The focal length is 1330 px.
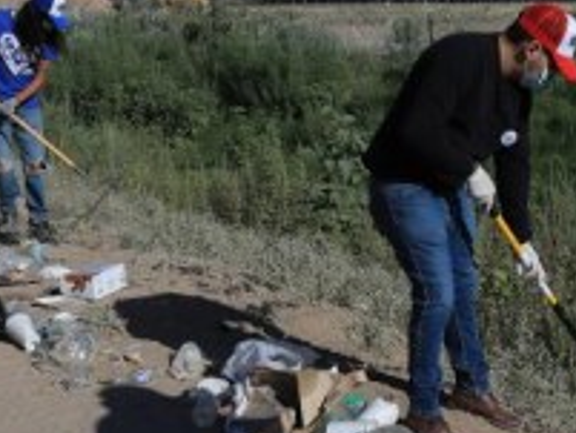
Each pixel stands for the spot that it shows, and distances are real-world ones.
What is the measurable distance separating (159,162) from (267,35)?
208 inches

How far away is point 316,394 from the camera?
5.28 m

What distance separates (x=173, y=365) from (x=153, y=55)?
47.3ft

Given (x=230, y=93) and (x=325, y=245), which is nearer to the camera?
(x=325, y=245)

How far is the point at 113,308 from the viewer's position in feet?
23.6

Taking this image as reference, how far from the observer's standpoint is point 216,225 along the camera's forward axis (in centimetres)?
1051

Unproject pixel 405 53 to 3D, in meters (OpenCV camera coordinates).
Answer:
(1.54, -2.14, 17.34)

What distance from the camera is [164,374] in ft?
20.1

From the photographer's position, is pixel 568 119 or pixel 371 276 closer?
pixel 371 276

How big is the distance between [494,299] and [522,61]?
9.02ft

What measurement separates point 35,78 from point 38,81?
28 mm

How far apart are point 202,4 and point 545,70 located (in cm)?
2369

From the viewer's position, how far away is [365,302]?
7499mm

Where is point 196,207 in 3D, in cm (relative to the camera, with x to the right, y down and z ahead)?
(-82, -8, 1219)

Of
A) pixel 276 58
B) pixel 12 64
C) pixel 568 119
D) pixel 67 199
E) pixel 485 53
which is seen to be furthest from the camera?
pixel 276 58

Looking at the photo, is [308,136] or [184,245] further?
[308,136]

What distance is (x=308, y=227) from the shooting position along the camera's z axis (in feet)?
35.2

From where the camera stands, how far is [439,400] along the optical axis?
529 centimetres

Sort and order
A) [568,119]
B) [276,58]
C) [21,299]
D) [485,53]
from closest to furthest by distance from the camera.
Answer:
[485,53] → [21,299] → [568,119] → [276,58]

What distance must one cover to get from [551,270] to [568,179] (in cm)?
399

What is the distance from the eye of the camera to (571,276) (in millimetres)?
8064

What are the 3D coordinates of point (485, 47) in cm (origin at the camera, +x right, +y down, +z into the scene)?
(72, -61, 477)

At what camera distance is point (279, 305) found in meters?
7.26
